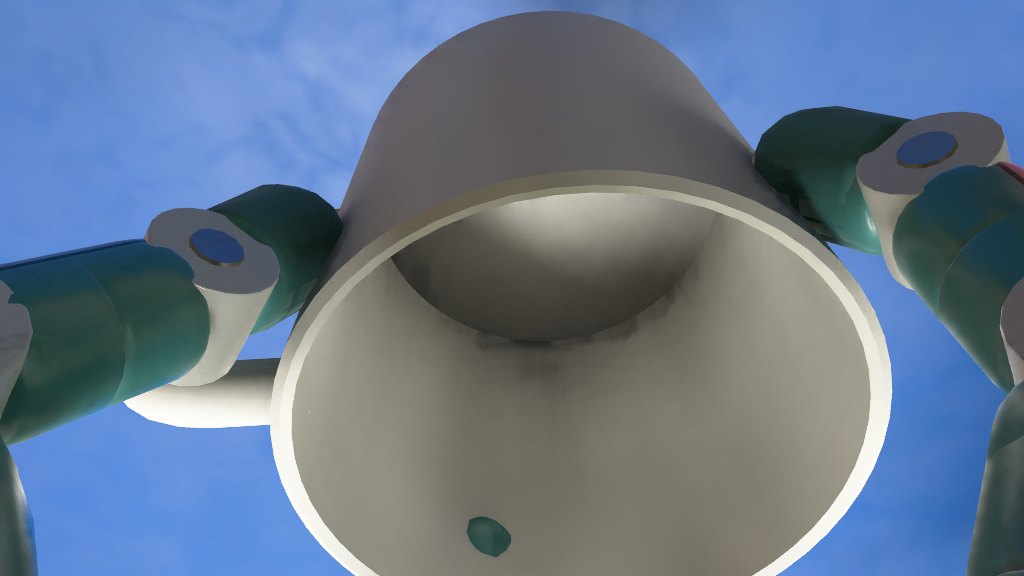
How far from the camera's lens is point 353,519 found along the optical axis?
13.8 centimetres

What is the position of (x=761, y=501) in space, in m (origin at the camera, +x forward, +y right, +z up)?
(0.146, 0.045, -0.038)

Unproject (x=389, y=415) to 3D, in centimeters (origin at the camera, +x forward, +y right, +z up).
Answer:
(16.5, -2.5, -2.6)

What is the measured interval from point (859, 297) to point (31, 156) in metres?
0.332

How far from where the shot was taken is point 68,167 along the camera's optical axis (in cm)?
33.1

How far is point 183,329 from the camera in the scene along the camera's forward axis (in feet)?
0.295

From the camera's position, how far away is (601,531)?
16.2cm

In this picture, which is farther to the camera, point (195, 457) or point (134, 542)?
point (134, 542)

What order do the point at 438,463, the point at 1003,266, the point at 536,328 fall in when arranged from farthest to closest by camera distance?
the point at 536,328 → the point at 438,463 → the point at 1003,266

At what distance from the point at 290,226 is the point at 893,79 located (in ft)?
0.940

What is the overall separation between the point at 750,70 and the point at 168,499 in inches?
14.22

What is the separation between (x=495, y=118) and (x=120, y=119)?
10.14 inches

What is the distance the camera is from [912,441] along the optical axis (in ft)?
1.389

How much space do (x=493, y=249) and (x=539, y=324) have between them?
26mm

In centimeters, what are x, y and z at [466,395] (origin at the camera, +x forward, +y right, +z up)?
(18.9, -1.1, -2.5)

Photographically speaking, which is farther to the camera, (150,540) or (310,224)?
(150,540)

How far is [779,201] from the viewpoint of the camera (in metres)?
0.108

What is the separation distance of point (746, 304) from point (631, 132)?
0.075 meters

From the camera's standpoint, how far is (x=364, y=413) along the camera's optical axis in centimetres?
15.6

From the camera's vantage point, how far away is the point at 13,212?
0.341m

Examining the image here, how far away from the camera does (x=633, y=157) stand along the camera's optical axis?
0.332 ft

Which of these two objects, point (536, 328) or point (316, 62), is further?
point (316, 62)

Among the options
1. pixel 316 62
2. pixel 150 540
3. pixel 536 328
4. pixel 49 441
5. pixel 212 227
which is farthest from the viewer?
pixel 150 540
